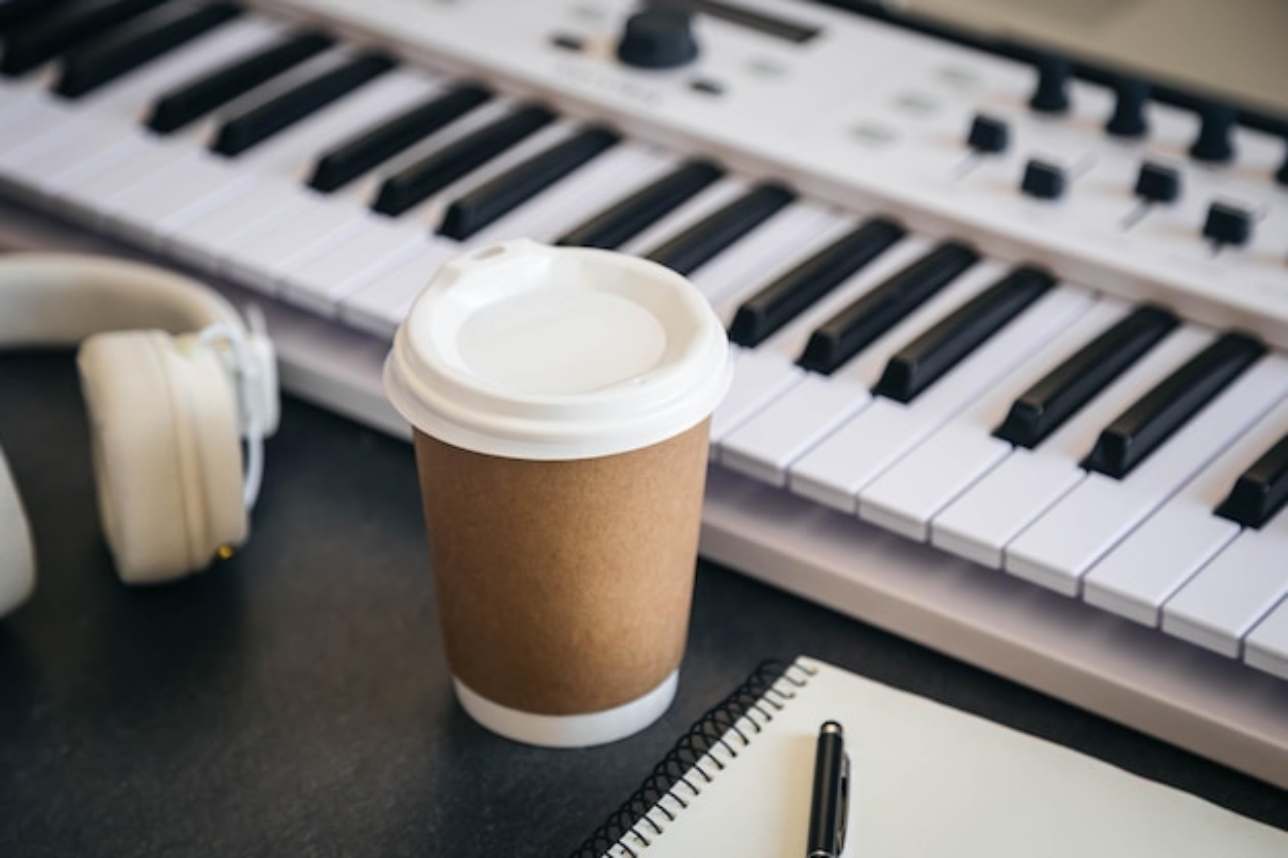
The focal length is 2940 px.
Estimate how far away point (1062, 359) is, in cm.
89.9
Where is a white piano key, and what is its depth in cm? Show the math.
Pixel: (933, 404)
Opposite edges: (799, 492), (1081, 291)
Span in the image = √((1081 - 799)² + (492 - 291)²) = 346 px
Physical span ≈ 10.3 cm
Depth = focal length · physical span / span in the image = 2940 · 10.3 / 346 = 87.5 cm
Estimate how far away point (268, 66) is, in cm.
106.0
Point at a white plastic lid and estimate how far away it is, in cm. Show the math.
Pixel: (558, 354)
Opposite edges: (389, 354), (727, 350)
Span in the image = √((727 - 389)² + (354 - 350)²) = 338 px
Physical span ≈ 8.5 cm
Depth = focal length · physical span / span in the image = 2940 · 8.5 / 338 = 73.9 cm
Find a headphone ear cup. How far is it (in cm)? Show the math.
Pixel: (163, 451)
Opposite edges: (142, 332), (182, 575)
Span in the image = √((182 - 142)² + (575 - 332)²) = 246 px
Physical span ≈ 6.9 cm
Depth = focal length · physical span / span in the image = 2940 · 6.9 / 246 = 82.5 cm
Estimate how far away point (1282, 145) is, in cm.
98.4
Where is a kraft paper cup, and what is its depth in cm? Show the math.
Pixel: (562, 480)
Opposite edges: (554, 249), (570, 743)
Span in the image = √((570 - 554)² + (743 - 249)²) = 494 px
Physical span ≈ 12.7 cm
Depth = focal length · physical span / span in the image = 2940 · 12.7 / 494 = 75.6 cm
